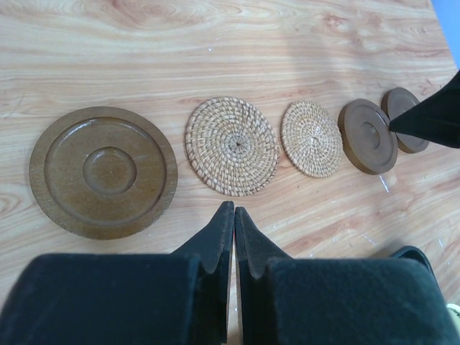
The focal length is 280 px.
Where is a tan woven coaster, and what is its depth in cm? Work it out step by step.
Location: (232, 149)
Edges: (202, 103), (259, 188)
Size in pixels = √((259 - 202)² + (188 - 103)²) = 102 px
True size ≈ 10.5 cm
Distance = focal length · true size / size in pixels = 280 · 10.5 / 102 = 28.8 cm
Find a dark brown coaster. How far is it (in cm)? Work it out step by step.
Location: (103, 169)
Edges: (103, 107), (103, 238)
Size in pixels = 238 - 107 = 131 px
True size ≈ 10.7 cm
Distance = focal length · true size / size in pixels = 280 · 10.7 / 131 = 22.9 cm
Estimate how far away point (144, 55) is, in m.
0.270
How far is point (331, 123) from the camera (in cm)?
36.6
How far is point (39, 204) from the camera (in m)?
0.197
